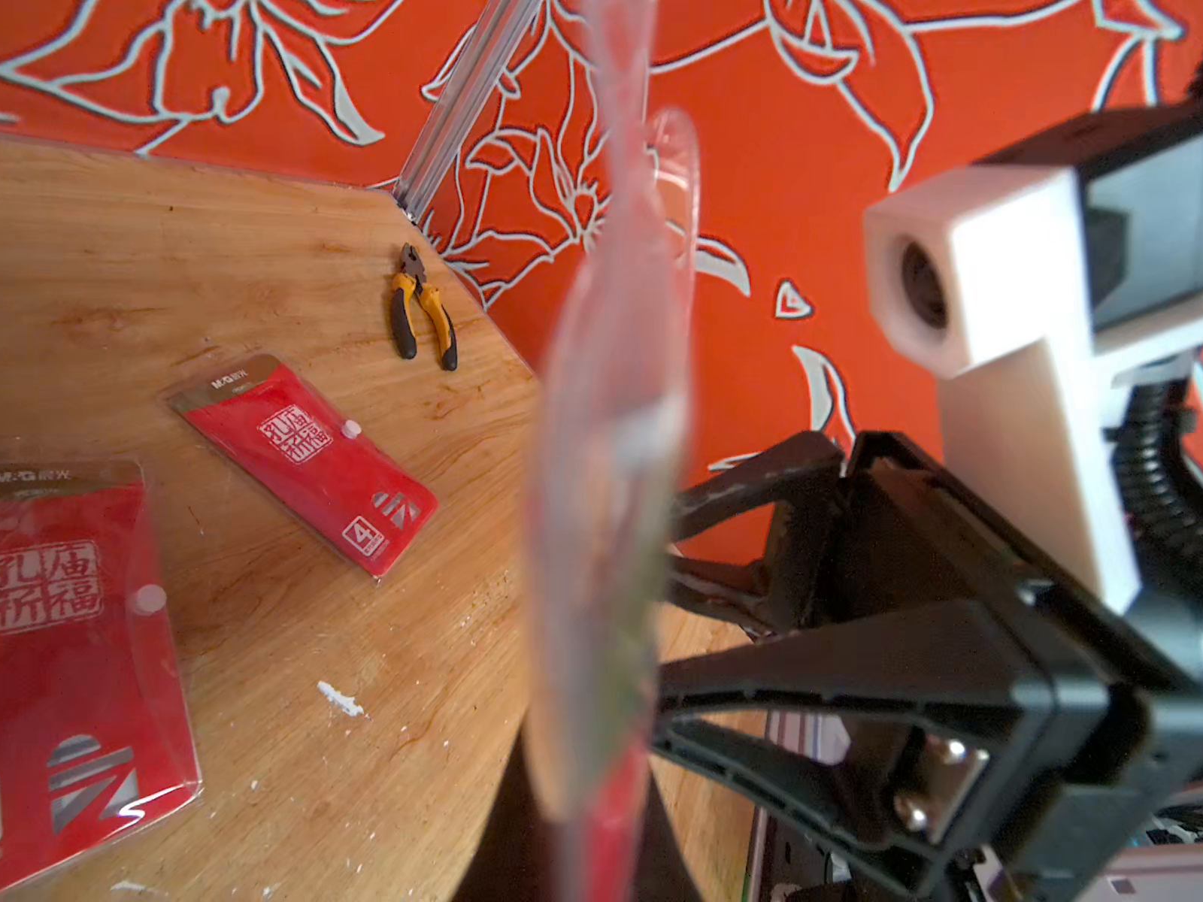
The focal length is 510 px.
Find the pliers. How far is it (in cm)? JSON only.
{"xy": [410, 279], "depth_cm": 51.6}
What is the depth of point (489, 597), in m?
0.379
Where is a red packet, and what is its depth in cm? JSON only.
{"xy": [265, 418], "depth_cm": 33.6}
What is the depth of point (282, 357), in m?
0.383
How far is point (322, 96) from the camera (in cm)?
50.2
